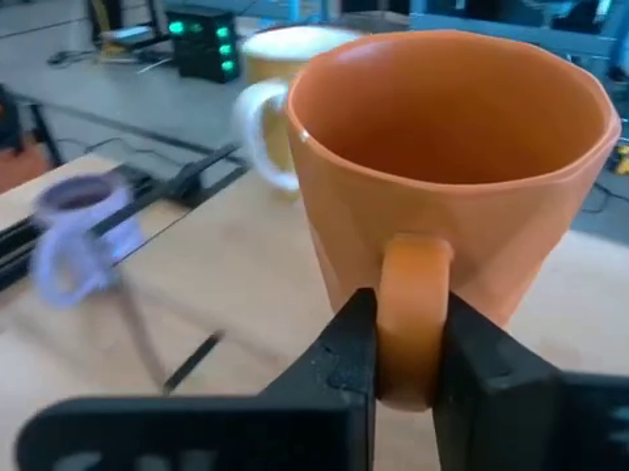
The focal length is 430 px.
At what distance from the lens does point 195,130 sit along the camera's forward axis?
2.605m

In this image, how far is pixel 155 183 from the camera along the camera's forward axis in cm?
61.2

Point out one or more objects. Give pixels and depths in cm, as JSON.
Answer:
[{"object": "orange mug", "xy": [456, 170], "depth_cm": 15.7}]

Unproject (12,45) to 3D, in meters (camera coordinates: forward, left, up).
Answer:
(3.932, 2.622, 1.664)

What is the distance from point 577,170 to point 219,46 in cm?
366.3

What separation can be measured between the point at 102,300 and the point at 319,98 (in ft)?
1.447

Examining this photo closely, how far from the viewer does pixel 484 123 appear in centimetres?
14.3

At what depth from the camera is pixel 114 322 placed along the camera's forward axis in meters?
0.461

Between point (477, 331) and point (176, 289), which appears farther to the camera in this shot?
point (176, 289)

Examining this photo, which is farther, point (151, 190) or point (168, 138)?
point (168, 138)

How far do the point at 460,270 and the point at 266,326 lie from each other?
174 millimetres

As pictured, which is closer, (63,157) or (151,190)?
(151,190)

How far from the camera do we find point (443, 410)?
7.4cm

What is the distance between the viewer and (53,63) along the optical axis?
3.565 m

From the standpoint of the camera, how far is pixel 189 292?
27.8 cm

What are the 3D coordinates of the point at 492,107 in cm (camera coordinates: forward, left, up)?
(13.8, -6.0, 4.3)

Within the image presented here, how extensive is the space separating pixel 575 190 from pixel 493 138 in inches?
2.36

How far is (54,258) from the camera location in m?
0.418
